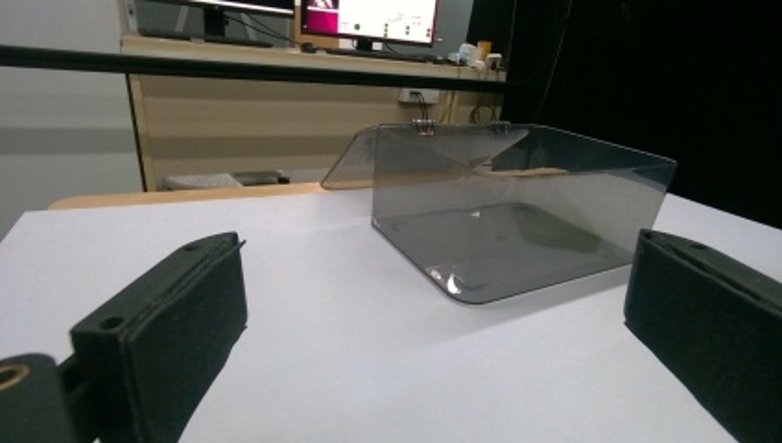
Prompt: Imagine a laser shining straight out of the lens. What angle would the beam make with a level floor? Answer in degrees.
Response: 23

